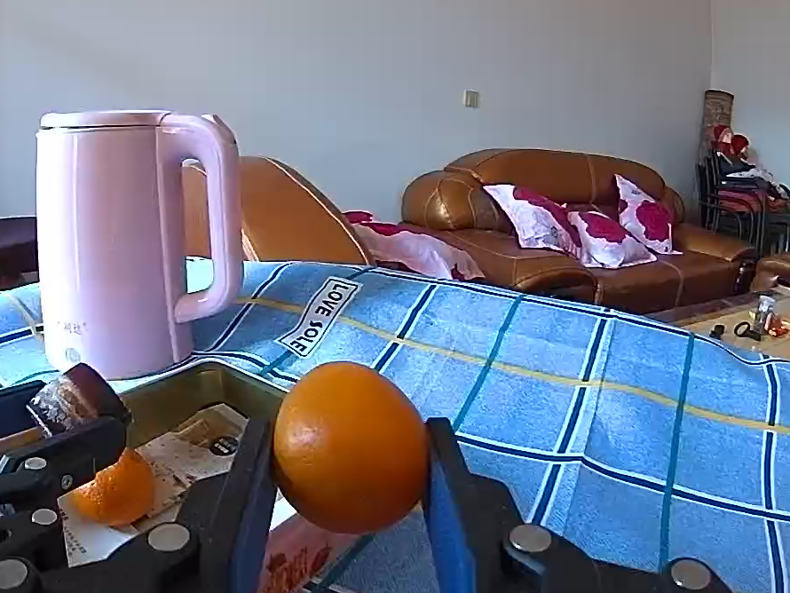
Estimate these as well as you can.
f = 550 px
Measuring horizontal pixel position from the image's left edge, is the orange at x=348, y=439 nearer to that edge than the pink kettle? no
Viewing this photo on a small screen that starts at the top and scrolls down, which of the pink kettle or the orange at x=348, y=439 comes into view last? the orange
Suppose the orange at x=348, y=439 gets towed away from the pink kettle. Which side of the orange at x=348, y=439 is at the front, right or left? right
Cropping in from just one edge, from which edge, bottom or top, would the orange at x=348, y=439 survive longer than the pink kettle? top
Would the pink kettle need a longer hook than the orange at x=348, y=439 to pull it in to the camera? yes
